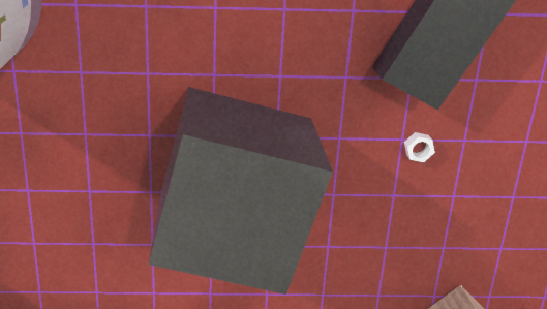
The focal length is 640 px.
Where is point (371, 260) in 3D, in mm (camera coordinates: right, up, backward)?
(41, -45, -272)

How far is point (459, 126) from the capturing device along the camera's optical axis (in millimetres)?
250

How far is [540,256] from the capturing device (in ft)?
0.91

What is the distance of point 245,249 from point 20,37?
0.10m

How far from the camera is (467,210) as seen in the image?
0.27m

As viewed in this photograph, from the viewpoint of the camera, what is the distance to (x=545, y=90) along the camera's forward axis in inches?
9.74

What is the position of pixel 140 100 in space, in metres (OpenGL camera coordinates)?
(-0.050, 0.020, -0.235)

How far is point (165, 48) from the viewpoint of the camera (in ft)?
0.75

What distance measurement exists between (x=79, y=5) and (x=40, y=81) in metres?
0.03

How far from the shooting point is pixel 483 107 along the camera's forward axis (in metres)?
0.25

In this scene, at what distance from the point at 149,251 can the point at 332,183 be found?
8.1 cm

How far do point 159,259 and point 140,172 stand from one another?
0.05 metres

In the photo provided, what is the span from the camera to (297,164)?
0.20 meters

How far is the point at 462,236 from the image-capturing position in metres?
0.27
